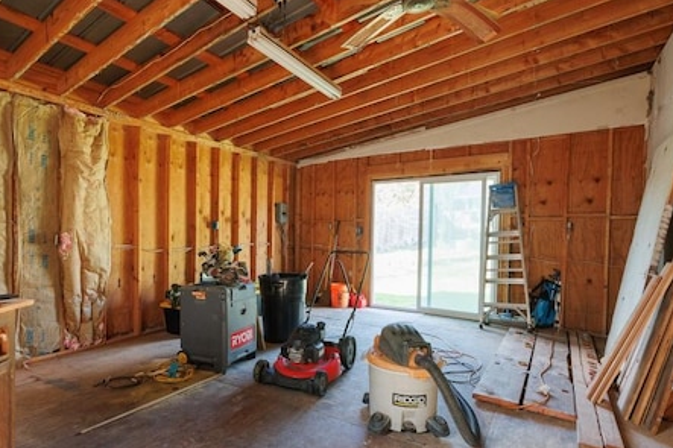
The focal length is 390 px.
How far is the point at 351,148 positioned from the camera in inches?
280

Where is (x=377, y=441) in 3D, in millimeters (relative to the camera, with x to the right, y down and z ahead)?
(242, 1376, 2400)

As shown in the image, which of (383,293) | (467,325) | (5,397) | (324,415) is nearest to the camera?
(5,397)

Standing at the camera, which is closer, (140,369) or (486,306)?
(140,369)

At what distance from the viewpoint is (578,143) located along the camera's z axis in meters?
5.64

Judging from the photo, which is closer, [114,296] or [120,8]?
[120,8]

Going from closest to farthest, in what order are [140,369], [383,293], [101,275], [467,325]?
[140,369]
[101,275]
[467,325]
[383,293]

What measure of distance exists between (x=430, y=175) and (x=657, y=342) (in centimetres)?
396

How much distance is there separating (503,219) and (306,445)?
4.73m

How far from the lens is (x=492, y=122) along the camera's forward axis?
6.10 meters

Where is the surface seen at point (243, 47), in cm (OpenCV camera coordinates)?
(-93, -170, 380)

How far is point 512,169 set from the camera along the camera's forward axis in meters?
5.95

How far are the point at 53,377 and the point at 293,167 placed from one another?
5.39m

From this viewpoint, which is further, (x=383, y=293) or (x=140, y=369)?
(x=383, y=293)

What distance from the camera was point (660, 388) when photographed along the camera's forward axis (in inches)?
112

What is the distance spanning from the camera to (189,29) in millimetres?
3382

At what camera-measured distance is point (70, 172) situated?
3.76 m

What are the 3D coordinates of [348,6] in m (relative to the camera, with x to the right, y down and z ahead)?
(0.06, -1.68, 3.17)

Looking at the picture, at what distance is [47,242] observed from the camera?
3.68m

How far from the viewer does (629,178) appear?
5381mm

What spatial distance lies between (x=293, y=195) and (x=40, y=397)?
17.8 feet

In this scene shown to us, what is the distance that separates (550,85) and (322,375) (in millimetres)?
4693

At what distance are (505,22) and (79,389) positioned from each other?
496 centimetres
